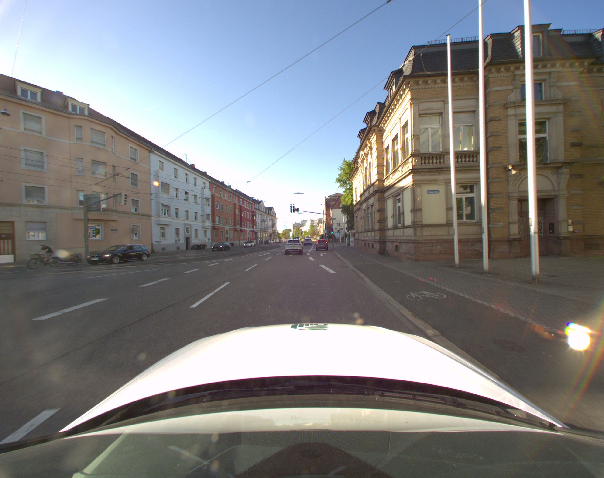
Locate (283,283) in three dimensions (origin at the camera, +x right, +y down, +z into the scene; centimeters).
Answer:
(-76, 152, 754)

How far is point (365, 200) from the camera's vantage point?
22.5 m

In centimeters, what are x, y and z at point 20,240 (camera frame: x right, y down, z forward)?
(-2638, 28, 2089)

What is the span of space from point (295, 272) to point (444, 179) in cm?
973

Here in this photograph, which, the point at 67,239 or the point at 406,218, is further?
the point at 67,239

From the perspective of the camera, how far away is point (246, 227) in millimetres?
75191

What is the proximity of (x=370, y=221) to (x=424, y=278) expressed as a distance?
1382 cm

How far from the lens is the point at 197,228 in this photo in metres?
44.9

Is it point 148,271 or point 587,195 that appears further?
point 587,195

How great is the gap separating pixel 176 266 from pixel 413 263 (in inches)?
499

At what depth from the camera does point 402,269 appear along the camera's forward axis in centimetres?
947

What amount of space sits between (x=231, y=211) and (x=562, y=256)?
62172 millimetres

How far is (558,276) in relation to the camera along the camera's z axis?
7087mm

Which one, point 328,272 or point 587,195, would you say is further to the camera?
point 587,195

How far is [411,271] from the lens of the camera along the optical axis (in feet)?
28.9

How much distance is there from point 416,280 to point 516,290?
2.38 metres

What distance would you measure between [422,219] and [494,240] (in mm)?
3631

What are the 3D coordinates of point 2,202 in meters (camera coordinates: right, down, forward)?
(-27.02, -3.07, 20.08)

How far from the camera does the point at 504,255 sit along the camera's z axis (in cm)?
1177

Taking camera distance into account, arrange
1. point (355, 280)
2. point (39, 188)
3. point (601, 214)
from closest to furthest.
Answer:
point (355, 280) < point (601, 214) < point (39, 188)

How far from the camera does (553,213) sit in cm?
1186

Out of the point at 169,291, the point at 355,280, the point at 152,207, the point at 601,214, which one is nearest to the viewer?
the point at 169,291

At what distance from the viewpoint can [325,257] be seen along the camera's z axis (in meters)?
18.5
